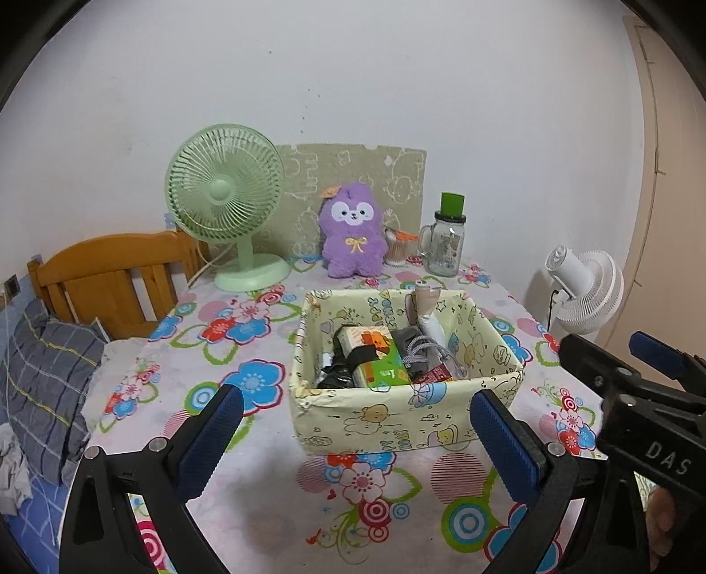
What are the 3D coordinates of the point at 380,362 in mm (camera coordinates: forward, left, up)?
(248, -26, -70)

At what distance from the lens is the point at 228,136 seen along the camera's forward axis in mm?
367

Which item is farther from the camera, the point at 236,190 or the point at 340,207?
the point at 340,207

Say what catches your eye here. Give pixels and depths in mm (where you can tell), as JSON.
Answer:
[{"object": "pale yellow cartoon-print box", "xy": [397, 414], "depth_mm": 190}, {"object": "wooden bed headboard", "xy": [112, 278]}, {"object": "cotton-swab holder", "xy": [397, 247], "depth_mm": 629}, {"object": "green desk fan", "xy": [225, 198], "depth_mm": 400}, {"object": "purple plush toy", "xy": [351, 231], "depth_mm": 568}]

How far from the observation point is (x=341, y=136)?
1.914 ft

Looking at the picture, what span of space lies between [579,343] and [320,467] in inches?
9.18

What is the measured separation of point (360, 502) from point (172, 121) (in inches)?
32.89

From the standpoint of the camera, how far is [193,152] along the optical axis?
0.360m

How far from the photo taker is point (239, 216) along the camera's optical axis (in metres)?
0.432

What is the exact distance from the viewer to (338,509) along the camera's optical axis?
176 millimetres

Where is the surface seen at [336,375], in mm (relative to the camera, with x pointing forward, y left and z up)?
(255, 16, -86)

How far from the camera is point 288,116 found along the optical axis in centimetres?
54.5

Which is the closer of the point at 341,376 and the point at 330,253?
the point at 341,376

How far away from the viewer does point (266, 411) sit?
272 millimetres

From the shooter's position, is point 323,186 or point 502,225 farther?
point 502,225

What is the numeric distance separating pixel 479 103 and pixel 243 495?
2.927ft

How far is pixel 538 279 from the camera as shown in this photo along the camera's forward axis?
813 millimetres

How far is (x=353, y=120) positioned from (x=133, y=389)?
0.685 m
